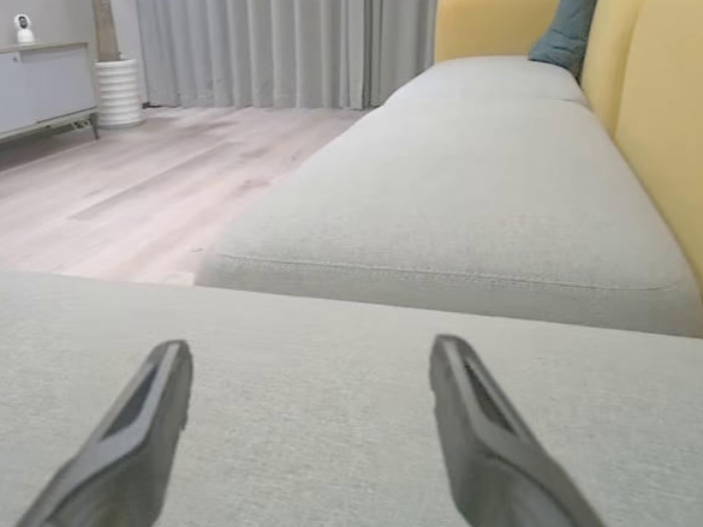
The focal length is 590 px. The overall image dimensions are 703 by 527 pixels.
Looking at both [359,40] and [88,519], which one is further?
[359,40]

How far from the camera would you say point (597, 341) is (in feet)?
1.369

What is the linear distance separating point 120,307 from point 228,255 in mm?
236

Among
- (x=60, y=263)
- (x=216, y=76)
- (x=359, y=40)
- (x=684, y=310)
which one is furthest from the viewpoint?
(x=216, y=76)

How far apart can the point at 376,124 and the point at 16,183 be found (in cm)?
180.3

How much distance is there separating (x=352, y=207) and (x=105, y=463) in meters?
0.672

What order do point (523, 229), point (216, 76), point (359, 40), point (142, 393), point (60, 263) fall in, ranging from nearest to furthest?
1. point (142, 393)
2. point (523, 229)
3. point (60, 263)
4. point (359, 40)
5. point (216, 76)

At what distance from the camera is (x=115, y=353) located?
0.391 meters

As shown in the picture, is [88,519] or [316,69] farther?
[316,69]

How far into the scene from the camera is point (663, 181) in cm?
89.9

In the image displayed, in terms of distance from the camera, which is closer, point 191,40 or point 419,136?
point 419,136

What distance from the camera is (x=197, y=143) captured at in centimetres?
302.2

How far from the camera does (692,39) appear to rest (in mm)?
890

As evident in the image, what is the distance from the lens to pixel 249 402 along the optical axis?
33.2cm

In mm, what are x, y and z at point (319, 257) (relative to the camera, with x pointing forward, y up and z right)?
(665, 6, -37)

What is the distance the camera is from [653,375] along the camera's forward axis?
36.8 centimetres

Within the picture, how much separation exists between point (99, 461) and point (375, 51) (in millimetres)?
3935

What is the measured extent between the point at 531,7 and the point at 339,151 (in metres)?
1.933

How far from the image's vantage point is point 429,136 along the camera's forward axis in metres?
1.111

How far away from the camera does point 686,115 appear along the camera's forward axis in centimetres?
84.4

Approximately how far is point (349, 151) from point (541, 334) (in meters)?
0.658

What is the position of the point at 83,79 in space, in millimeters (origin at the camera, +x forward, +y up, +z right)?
(3023, 953, -1388)

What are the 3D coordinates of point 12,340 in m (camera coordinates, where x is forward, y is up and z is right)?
(0.414, -0.056, -0.251)
